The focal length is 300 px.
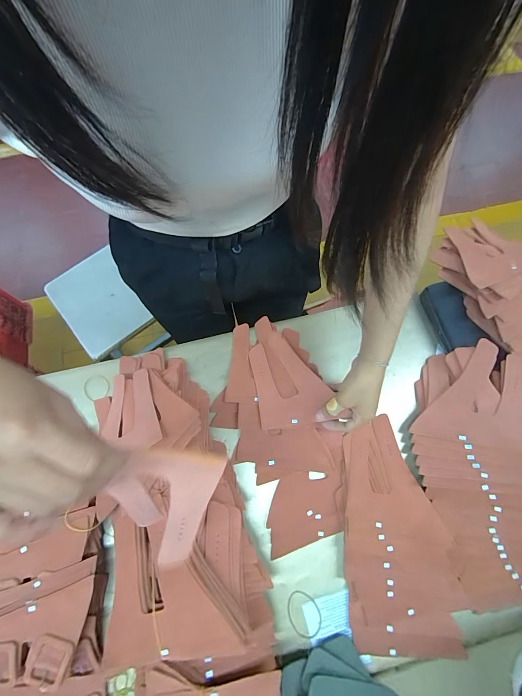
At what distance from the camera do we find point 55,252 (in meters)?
1.482

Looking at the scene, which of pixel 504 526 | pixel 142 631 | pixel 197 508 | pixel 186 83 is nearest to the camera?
pixel 186 83

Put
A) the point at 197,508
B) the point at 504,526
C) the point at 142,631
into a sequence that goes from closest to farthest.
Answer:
1. the point at 197,508
2. the point at 142,631
3. the point at 504,526

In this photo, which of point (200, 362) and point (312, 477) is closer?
point (312, 477)

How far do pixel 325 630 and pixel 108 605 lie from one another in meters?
0.307

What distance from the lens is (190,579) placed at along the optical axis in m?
0.352

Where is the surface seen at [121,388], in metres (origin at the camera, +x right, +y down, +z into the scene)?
(-0.235, 0.068, 0.506)

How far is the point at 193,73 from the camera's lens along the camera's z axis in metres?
0.177

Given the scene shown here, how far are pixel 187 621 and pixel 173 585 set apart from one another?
1.54 inches

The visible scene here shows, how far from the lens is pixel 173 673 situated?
346 millimetres

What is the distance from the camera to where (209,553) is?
0.385 m

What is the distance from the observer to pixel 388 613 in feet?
1.367

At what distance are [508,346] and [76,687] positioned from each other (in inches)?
30.60

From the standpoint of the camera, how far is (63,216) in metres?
1.573

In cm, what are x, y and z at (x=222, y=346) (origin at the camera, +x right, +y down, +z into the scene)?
(-7.0, -0.3, 55.4)

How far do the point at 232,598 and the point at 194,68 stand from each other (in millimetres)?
504

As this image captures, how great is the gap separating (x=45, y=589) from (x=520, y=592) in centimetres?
64.1

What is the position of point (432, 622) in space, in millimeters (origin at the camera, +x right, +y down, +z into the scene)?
(236, 377, 412)

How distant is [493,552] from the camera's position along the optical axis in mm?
422

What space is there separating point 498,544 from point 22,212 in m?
1.984

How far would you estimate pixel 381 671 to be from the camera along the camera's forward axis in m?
0.406

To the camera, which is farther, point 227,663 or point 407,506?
point 407,506

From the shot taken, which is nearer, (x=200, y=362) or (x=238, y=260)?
(x=238, y=260)
